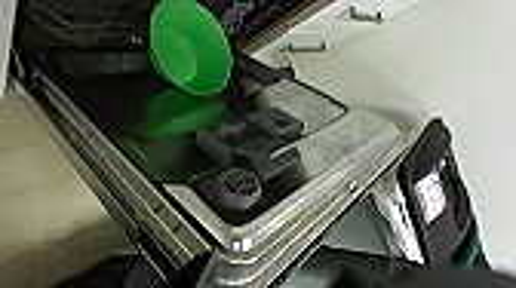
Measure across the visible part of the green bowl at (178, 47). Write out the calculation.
Real span ~ 18.2 cm
Edges: (152, 47), (228, 47)
Span in the image = 228 - 152 = 76 px
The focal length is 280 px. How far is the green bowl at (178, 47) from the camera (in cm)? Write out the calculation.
Distance = focal length * real span / span in the image = 280 * 18.2 / 76 = 67.1 cm
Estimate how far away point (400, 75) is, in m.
1.046
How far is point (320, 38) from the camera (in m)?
1.002
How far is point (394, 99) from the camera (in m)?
1.083
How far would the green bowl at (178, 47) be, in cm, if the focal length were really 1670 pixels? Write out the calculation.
Distance = focal length * real span / span in the image = 1670 * 18.2 / 76 = 399.9 cm
